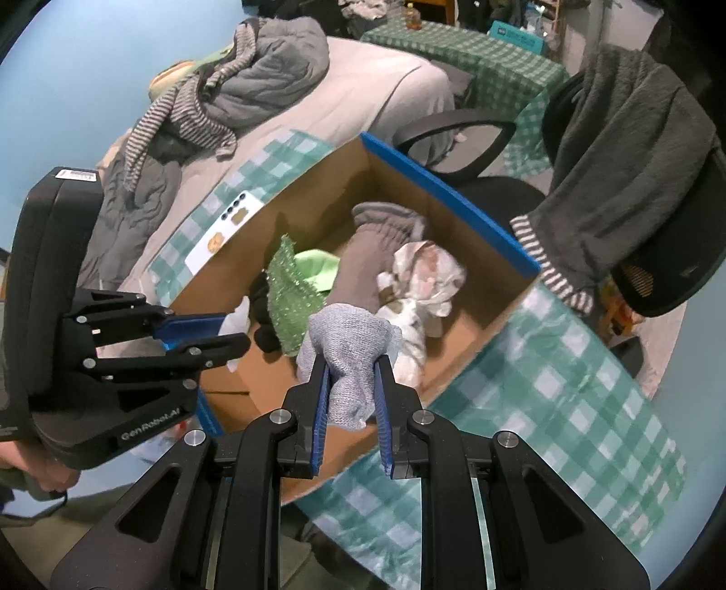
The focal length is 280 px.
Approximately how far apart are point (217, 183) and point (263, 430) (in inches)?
38.83

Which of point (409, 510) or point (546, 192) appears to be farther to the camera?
point (546, 192)

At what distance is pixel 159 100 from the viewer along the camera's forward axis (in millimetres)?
710

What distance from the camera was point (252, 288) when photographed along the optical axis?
1.084 feet

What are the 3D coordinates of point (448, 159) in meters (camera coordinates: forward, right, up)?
(1.181, 0.473, 0.644)

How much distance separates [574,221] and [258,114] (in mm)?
1051

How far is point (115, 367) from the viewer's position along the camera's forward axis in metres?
0.091

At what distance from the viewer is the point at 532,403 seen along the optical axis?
240 millimetres

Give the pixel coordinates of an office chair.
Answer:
[645, 254]

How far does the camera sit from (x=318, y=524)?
0.250 m

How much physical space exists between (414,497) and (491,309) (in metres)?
0.225

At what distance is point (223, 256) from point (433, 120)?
18.86 inches

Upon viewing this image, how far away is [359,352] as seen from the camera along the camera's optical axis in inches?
4.53

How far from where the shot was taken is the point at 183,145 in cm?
88.4

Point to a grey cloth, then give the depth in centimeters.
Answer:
[350, 345], 11.6 centimeters

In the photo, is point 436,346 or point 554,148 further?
point 554,148

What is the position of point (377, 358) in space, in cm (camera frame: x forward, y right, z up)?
(11.7, 1.1, -2.8)

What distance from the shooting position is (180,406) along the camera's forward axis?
0.101 m
